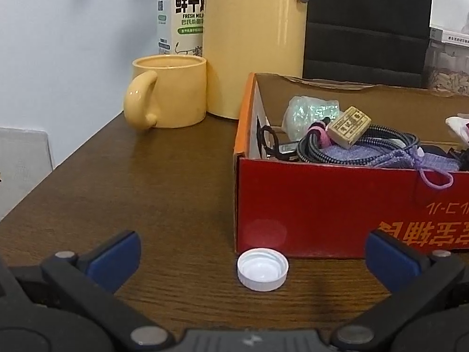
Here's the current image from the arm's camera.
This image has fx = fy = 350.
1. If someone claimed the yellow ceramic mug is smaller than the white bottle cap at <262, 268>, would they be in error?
yes
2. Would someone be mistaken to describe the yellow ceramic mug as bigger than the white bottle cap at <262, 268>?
no
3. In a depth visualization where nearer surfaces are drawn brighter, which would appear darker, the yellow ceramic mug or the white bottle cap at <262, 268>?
the yellow ceramic mug
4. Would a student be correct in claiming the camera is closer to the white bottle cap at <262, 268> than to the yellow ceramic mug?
yes
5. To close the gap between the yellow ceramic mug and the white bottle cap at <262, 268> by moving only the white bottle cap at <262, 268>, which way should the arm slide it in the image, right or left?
left
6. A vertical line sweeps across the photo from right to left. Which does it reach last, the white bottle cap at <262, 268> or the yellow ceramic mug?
the yellow ceramic mug
